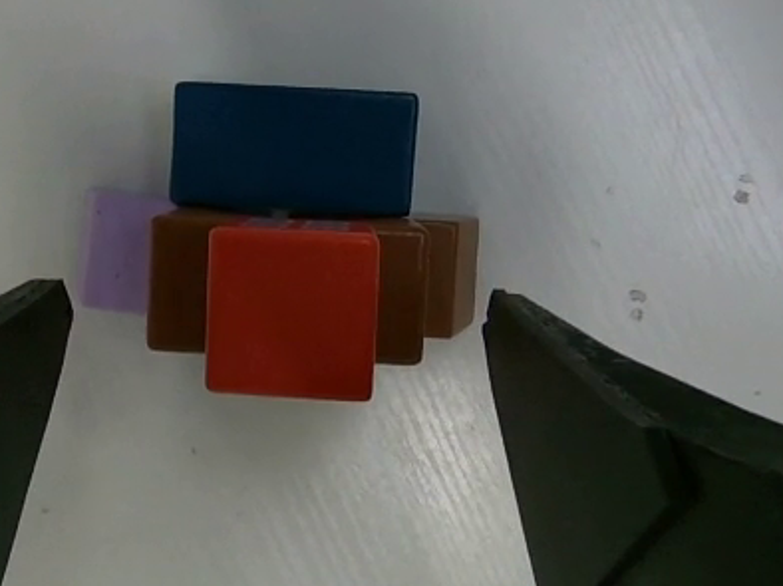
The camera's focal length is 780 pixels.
1. Is the gap between the fingertips and the blue block at (295, 147) smaller than 10 centimetres?
A. Yes
B. No
A
2. Is the gap between the fingertips and the pale purple block at (120, 249) smaller than 2.6 centimetres?
A. Yes
B. No
B
3. Is the gap between the fingertips and the red block at (291, 312) smaller than 3 centimetres?
A. Yes
B. No
A
